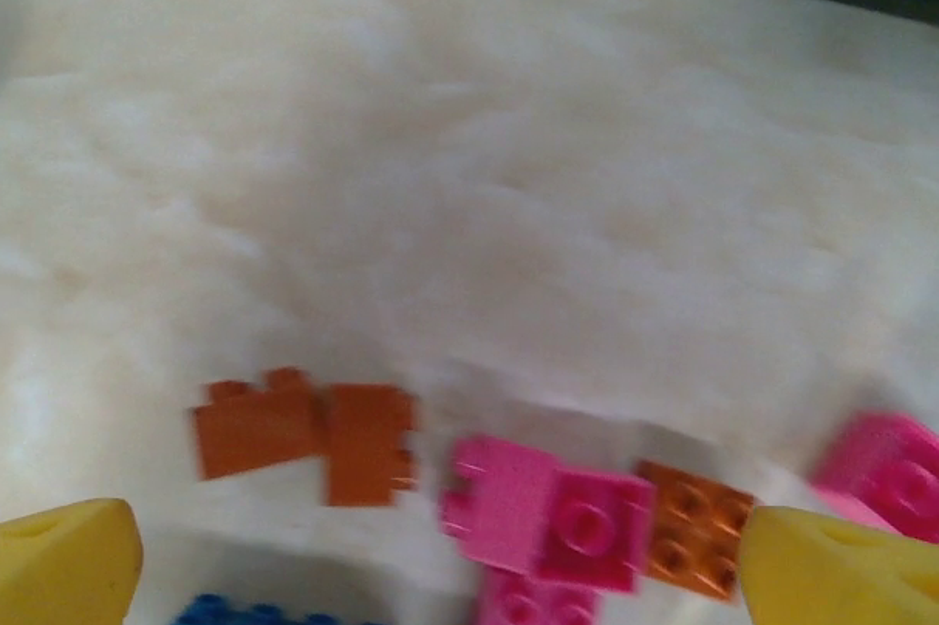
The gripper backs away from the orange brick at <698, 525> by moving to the left.
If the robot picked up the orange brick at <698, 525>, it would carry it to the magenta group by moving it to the left in the frame.
